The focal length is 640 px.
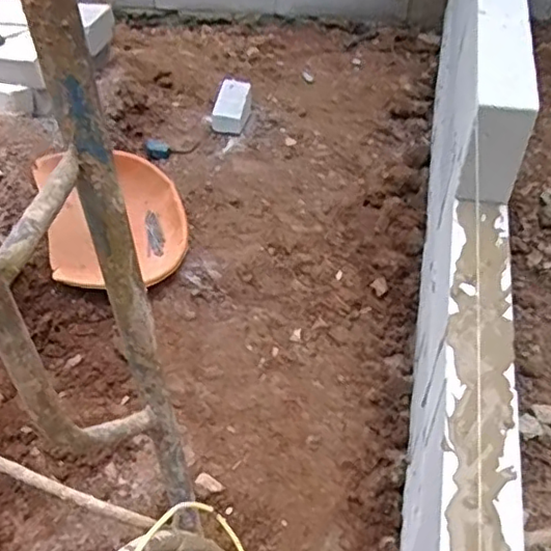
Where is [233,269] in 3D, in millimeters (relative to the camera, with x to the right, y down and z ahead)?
(-125, -18, 1904)

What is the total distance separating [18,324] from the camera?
1.527 feet

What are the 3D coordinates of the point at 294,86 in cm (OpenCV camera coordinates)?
(7.7, -81.2, 282.3)

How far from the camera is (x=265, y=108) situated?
264.7 centimetres

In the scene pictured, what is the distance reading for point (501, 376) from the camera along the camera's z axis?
3.245 ft

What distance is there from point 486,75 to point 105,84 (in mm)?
1544

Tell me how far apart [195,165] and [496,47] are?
1.169 metres

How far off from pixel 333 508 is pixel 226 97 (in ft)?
5.346

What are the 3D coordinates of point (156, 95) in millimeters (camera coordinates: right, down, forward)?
(-476, -710, 2553)

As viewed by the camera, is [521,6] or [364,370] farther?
[364,370]

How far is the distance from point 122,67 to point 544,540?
2190mm

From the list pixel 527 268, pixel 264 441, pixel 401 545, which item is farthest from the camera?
pixel 527 268

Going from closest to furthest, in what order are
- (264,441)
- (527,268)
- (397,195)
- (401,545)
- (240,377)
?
(401,545), (264,441), (240,377), (527,268), (397,195)

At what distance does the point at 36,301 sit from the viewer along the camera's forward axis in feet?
5.499

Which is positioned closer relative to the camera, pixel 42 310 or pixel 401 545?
pixel 401 545

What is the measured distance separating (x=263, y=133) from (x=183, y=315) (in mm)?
991

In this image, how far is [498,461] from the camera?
2.905 ft

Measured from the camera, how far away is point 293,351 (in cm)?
170.2

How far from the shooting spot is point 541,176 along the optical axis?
7.365 ft

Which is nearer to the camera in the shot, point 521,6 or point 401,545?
point 401,545

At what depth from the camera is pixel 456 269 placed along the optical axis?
46.45 inches

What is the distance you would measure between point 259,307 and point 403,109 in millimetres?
1307

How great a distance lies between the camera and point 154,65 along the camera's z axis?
2803mm
